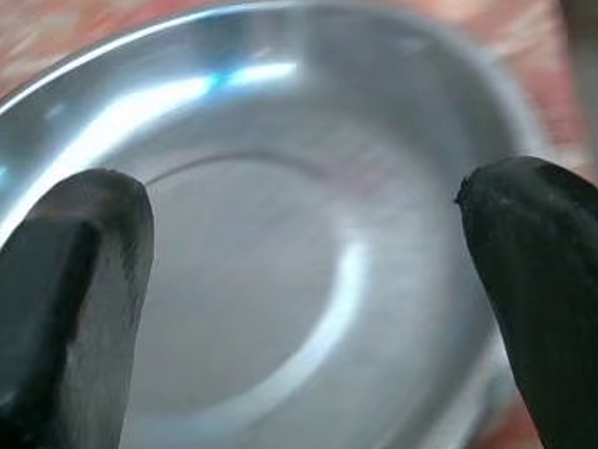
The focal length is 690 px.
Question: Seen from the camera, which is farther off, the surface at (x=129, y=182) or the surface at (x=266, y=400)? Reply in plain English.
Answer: The surface at (x=266, y=400) is the more distant one.

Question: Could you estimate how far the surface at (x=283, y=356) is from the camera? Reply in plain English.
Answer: The camera is 180 mm from the surface at (x=283, y=356).

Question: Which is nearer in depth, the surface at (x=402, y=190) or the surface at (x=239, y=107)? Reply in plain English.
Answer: The closer one is the surface at (x=402, y=190).

